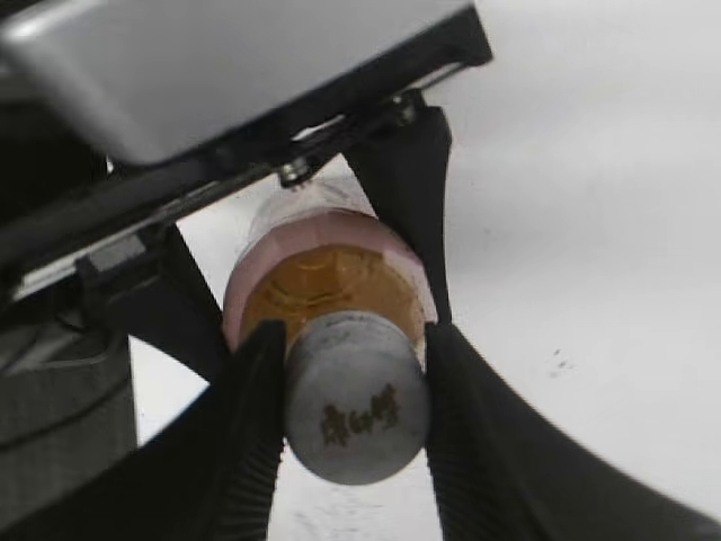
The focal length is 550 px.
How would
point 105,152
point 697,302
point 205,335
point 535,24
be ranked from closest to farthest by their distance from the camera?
point 105,152, point 205,335, point 535,24, point 697,302

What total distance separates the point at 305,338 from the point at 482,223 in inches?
9.09

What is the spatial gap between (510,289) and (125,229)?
24.6cm

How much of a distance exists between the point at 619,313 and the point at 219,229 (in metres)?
0.248

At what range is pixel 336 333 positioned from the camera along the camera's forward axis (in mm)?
108

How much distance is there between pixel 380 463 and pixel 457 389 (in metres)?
0.024

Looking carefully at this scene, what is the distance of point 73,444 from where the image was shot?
988mm

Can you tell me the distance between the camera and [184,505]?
0.061 metres

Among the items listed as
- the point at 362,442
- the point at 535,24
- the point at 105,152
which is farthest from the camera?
the point at 535,24

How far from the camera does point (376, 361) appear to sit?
101 millimetres

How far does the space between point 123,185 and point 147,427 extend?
237 millimetres

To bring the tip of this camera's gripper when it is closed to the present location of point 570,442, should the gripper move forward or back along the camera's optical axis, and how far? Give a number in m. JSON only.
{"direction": "back", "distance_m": 0.045}

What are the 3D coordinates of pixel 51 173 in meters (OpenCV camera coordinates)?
(-0.167, -0.041, 0.299)

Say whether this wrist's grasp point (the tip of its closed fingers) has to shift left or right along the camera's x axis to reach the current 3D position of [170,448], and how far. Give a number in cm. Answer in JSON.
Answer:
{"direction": "left", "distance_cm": 2.4}

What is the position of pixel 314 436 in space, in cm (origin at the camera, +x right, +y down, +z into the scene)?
(-0.9, 3.4, 10.2)

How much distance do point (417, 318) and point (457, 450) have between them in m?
0.055

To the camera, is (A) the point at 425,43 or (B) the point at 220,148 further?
(A) the point at 425,43

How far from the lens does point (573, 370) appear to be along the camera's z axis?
1.147 ft

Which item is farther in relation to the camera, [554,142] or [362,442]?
[554,142]

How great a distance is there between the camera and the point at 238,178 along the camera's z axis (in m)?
0.154

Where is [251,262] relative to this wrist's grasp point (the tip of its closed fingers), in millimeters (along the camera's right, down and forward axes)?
(-28, -22, 25)

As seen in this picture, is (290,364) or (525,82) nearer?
(290,364)

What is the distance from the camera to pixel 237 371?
0.312 ft

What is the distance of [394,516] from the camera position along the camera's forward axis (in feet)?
1.155

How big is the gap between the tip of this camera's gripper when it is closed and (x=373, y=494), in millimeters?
260

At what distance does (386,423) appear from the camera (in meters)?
0.102

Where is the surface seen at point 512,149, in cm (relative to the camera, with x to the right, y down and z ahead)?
(8.6, -5.8, 32.0)
